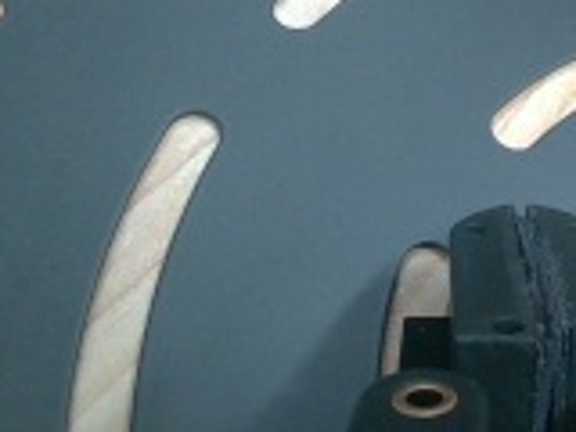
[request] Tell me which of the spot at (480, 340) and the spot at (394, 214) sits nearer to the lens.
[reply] the spot at (480, 340)
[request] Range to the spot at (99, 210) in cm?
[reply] 11.9 centimeters
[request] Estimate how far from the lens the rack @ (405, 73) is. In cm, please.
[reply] 12.7 centimeters
